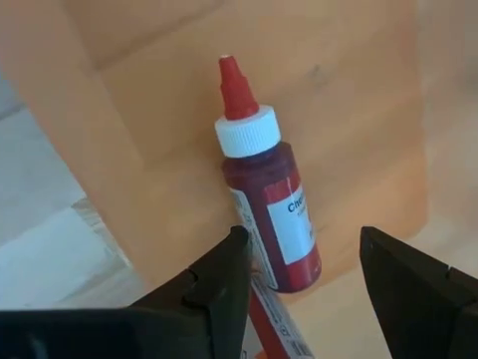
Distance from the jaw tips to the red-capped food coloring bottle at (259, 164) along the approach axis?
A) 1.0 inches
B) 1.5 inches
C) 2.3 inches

B

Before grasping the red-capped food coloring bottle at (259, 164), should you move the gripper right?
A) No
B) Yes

A

